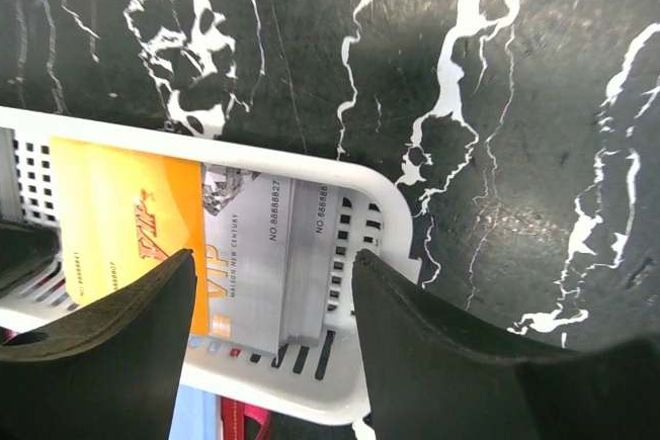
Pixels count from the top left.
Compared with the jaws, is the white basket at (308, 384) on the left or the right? Right
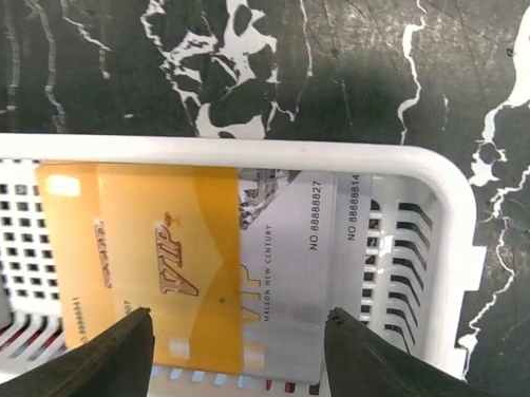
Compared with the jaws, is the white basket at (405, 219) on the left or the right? Right
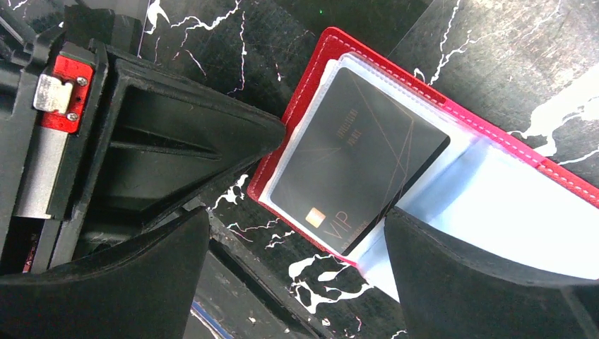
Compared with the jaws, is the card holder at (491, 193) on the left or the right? Right
